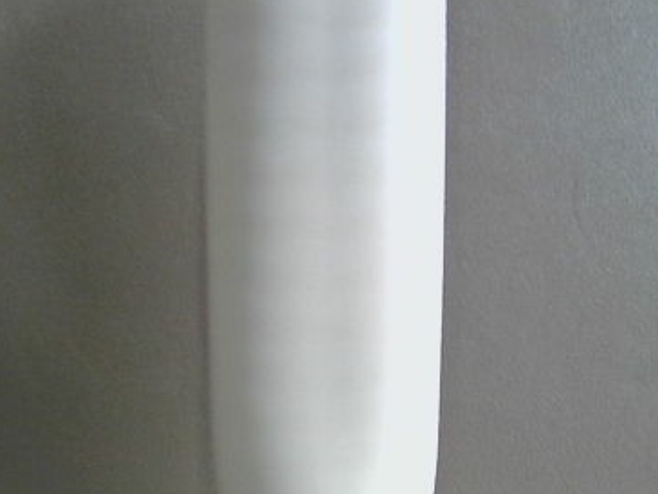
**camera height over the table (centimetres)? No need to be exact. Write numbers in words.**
Twenty-one centimetres

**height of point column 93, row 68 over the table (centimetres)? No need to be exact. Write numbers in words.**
Zero centimetres

